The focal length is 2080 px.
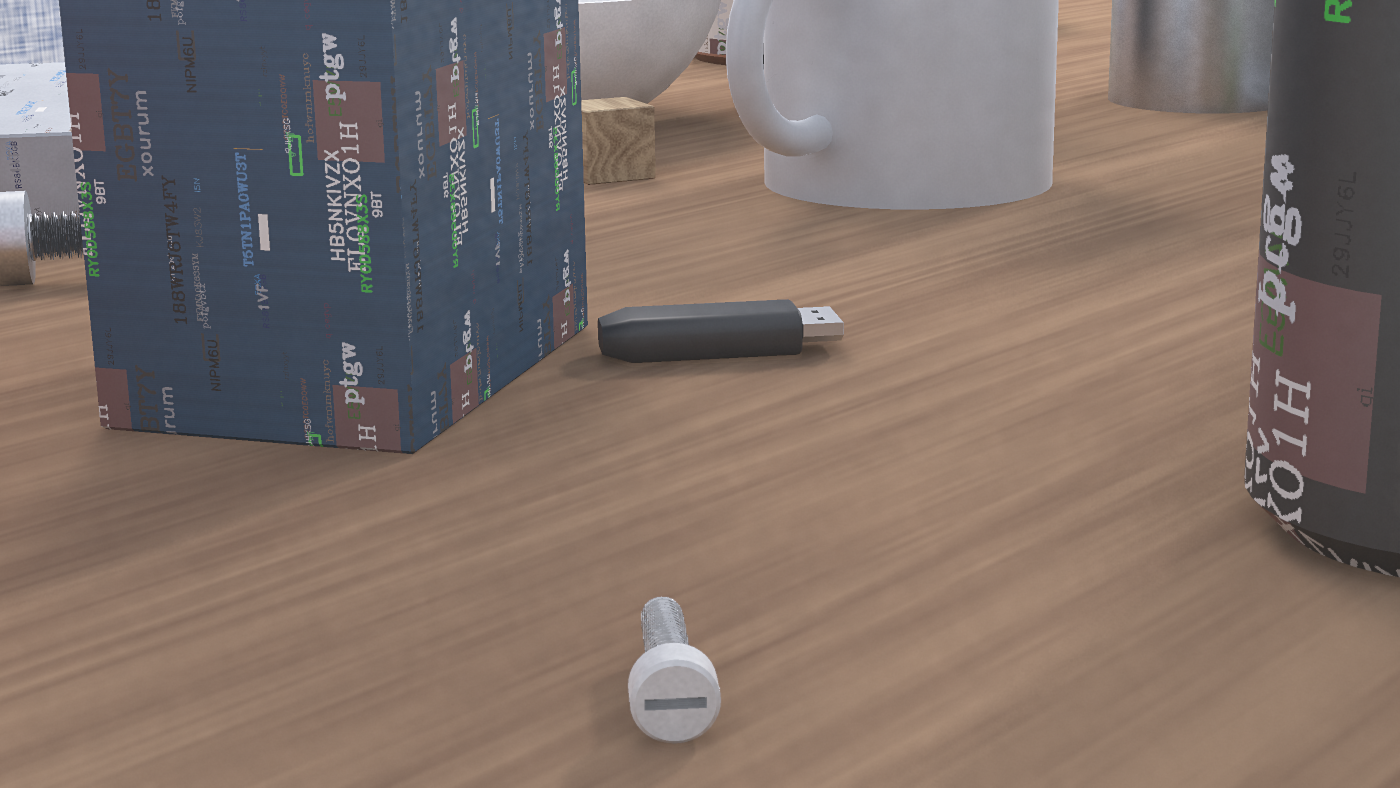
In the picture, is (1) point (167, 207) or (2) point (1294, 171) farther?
(1) point (167, 207)

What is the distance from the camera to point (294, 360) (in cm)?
37.7

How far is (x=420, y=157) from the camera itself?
368mm

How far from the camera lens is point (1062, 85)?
0.816 metres

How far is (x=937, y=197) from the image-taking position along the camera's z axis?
583mm

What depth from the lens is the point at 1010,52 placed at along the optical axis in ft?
1.902

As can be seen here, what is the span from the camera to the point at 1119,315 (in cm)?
46.6

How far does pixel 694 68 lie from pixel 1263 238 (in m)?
0.576

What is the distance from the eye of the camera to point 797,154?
58.0 centimetres

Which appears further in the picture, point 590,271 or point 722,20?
point 722,20

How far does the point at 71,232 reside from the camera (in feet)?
1.661

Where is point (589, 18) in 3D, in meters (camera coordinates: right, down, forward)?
(-0.035, -0.120, 0.667)

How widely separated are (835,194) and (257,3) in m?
0.258

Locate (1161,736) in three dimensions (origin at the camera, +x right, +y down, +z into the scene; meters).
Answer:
(0.058, 0.043, 0.262)

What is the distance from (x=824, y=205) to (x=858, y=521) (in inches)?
10.38

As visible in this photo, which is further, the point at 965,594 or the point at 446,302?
the point at 446,302

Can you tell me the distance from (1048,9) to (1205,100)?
0.173 m
